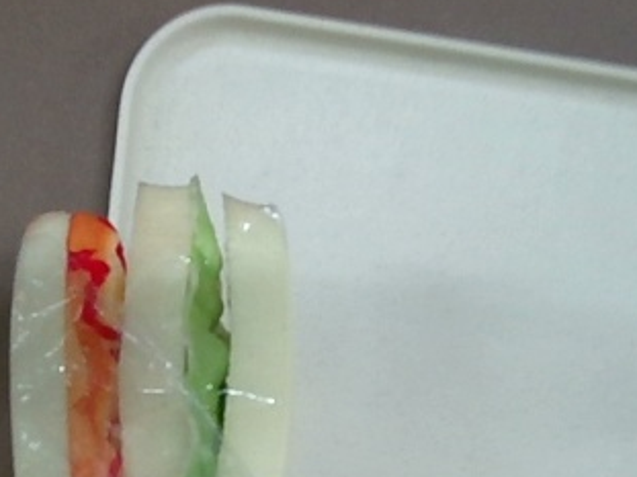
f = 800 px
Determine whether the spot at (101, 336) is located at a distance greater than 0.066 metres from the camera. Yes or no?
Yes

In the actual world, the wrapped sandwich @ (150, 447) is how far from the spot at (273, 29) in m?
About 0.167 metres

quick q: the tray @ (601, 424) farther from cam than the wrapped sandwich @ (150, 447)? Yes or no?
Yes

depth from camera for the spot at (379, 172)
(Unit: m)
About 0.269 metres

How long would a straight line from the tray @ (601, 424) to the spot at (488, 328) be in m?
About 0.055 metres

need distance the spot at (101, 336) to the spot at (125, 132)
(Unit: m)
About 0.123 metres

